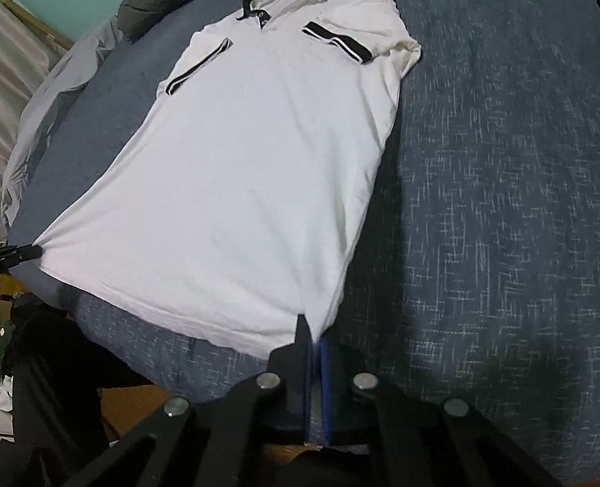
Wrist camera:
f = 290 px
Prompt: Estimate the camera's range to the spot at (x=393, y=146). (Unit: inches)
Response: 10.0

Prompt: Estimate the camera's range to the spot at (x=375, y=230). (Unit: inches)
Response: 9.0

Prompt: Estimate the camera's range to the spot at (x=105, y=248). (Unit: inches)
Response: 13.2

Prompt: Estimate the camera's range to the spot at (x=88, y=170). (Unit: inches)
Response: 20.2

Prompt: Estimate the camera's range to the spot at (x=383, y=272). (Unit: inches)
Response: 8.4

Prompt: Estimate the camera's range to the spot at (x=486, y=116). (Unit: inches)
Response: 8.7

